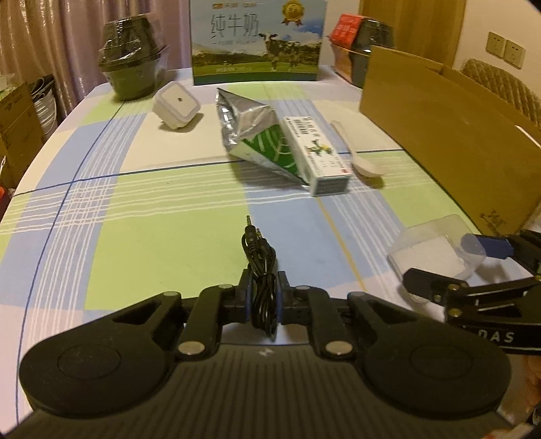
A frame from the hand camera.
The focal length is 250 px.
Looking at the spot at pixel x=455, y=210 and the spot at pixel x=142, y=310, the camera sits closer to the spot at pixel x=142, y=310.
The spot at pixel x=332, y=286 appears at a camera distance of 18 cm.
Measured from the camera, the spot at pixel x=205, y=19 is 36 cm away.
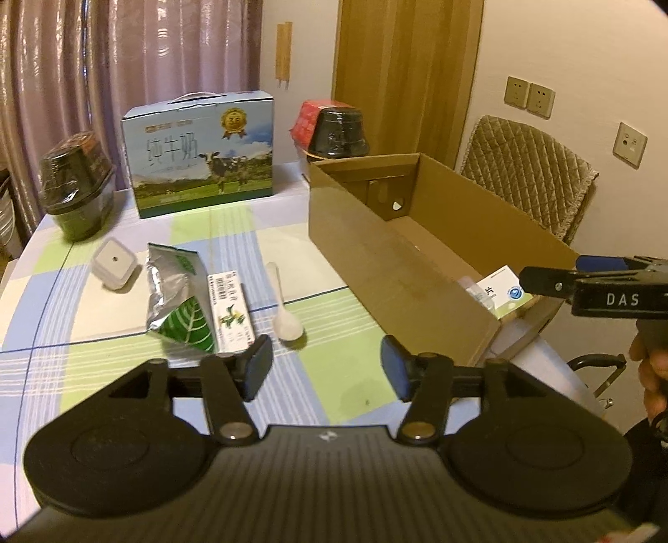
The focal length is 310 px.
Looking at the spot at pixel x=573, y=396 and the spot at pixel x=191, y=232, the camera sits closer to the spot at pixel x=573, y=396.
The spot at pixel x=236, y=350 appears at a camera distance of 30 cm.
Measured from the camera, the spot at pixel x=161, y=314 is 29 cm away.
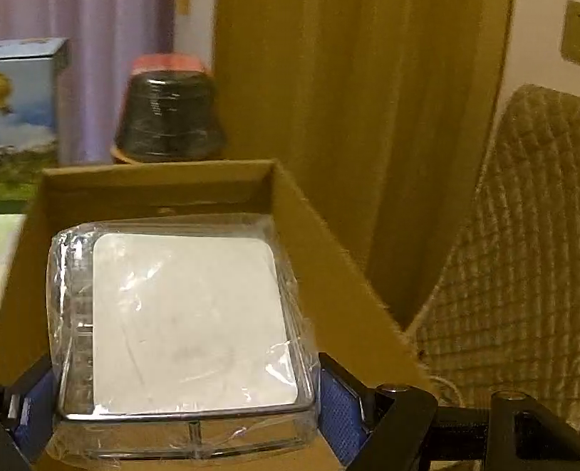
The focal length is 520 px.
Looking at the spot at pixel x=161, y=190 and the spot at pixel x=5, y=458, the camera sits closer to the spot at pixel x=5, y=458.
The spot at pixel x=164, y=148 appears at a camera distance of 55 cm.
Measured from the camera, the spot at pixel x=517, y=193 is 76 cm away.
